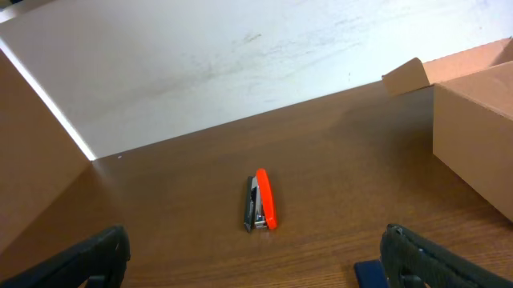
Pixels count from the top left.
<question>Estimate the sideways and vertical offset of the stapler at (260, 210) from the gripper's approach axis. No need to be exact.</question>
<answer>Right by 1 centimeter, down by 15 centimeters.</answer>
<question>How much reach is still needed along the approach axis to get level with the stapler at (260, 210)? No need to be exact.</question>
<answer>19 centimeters.</answer>
